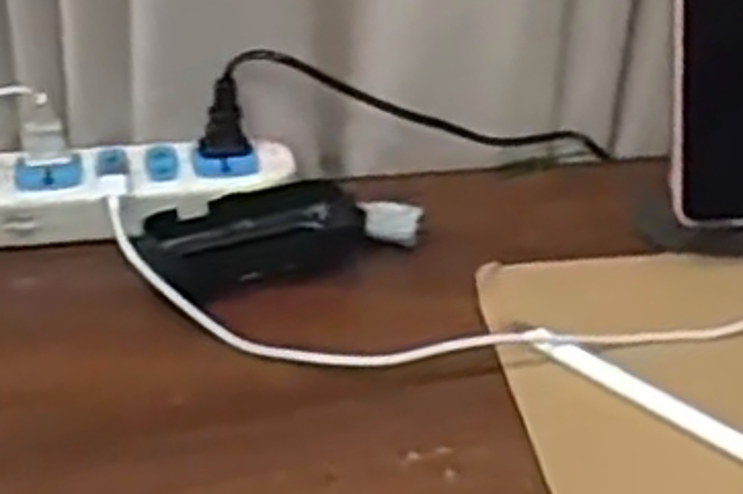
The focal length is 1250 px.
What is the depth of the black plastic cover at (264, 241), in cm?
64.2
